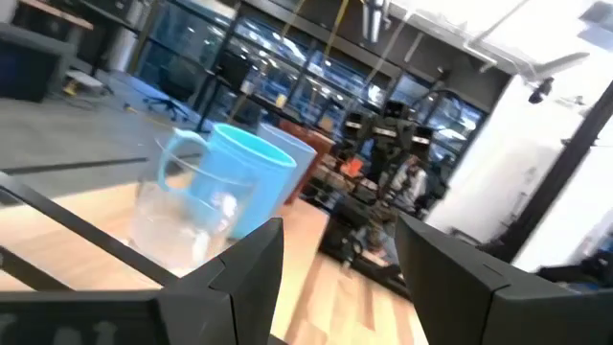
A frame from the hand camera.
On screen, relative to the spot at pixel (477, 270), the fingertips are higher.
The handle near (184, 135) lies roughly 7.7 inches from the fingertips.
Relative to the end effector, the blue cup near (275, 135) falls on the left.
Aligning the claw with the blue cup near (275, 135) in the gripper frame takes 2.0 inches left and 1.0 inches down.
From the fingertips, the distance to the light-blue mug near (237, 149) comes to 6.7 inches.
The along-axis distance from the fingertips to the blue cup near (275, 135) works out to 10.4 inches.
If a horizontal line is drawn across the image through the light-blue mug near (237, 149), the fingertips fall below it.
